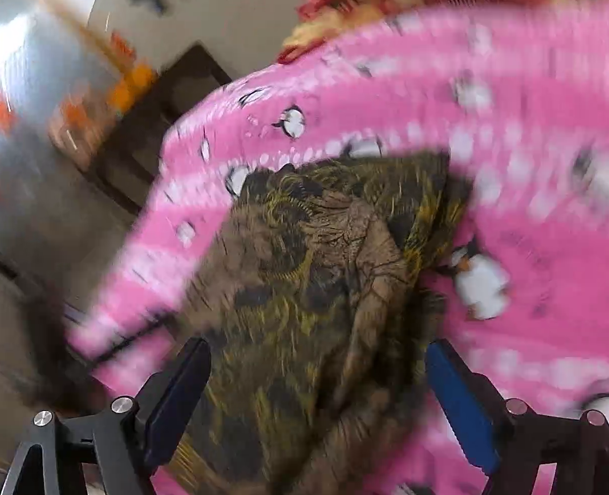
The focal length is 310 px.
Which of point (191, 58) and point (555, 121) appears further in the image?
point (191, 58)

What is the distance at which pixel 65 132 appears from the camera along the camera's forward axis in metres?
1.583

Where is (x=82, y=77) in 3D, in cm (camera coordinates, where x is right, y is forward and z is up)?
(-167.9, 163.0, 128.1)

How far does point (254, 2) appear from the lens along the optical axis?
1126 millimetres

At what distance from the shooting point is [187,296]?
26.4cm

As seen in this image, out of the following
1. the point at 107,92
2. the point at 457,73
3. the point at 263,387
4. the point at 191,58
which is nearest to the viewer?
the point at 263,387

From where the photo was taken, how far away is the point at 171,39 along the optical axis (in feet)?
4.961

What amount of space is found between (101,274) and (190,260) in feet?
7.398

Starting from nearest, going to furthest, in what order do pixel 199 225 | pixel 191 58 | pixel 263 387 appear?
pixel 263 387
pixel 199 225
pixel 191 58

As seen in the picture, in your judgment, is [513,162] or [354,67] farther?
[354,67]

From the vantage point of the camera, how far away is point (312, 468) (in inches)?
4.52

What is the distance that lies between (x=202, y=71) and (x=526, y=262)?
1.915 metres

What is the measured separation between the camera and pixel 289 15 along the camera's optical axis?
1137 mm

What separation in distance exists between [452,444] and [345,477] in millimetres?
53

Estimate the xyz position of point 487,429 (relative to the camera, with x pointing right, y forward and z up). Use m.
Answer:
(0.045, 0.058, -0.045)

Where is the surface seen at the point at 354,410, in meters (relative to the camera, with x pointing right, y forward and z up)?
(0.022, 0.128, -0.075)

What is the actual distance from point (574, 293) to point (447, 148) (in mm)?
119

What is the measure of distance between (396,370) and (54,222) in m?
2.476

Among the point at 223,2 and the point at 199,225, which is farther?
the point at 223,2

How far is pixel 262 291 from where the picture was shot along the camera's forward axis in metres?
0.204

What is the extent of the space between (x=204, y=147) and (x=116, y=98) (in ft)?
4.636

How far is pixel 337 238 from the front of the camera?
0.630 ft

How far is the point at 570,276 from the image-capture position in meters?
0.112
